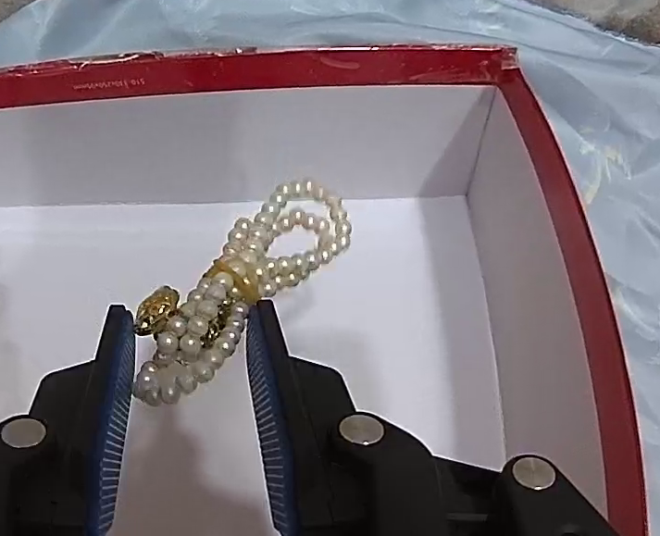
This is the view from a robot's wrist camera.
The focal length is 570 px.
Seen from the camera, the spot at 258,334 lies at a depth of 10.9 centimeters.
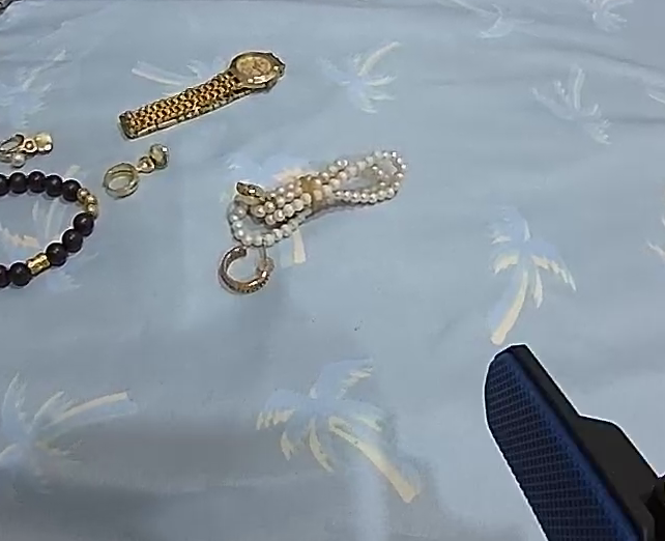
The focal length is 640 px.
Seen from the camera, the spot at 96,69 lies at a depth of 27.9 centimeters.
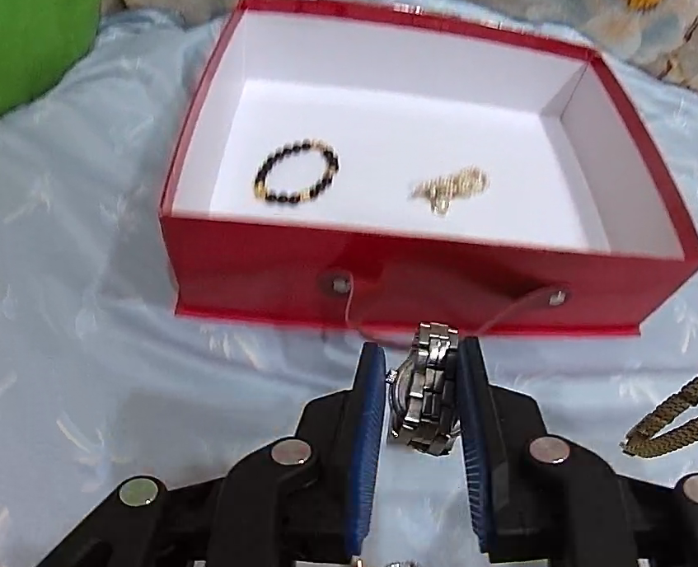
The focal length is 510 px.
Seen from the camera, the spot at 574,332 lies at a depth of 33.0 centimeters.
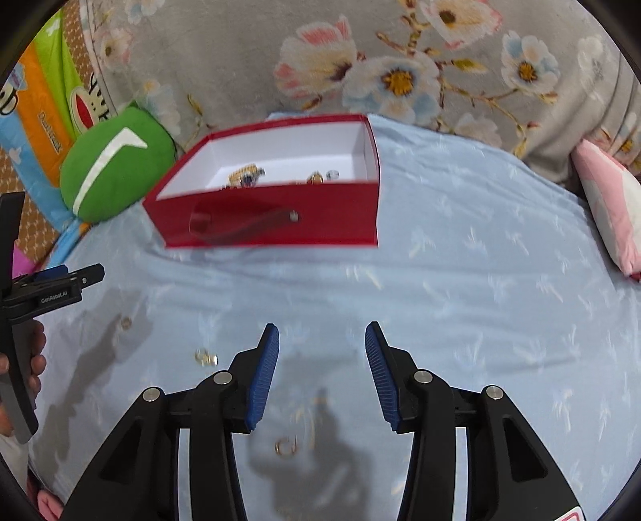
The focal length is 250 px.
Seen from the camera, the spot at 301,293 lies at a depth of 26.2 centimeters.
